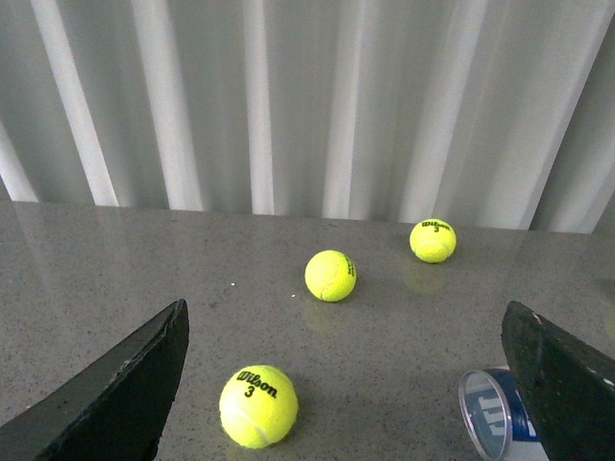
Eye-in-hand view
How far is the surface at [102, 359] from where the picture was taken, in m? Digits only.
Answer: 0.075
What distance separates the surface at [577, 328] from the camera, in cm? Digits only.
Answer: 49.8
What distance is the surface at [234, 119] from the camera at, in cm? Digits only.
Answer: 63.4
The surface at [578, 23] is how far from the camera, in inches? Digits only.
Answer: 20.8
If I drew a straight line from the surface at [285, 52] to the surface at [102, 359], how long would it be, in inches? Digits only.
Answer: 22.3
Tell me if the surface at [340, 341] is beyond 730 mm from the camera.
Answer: No.
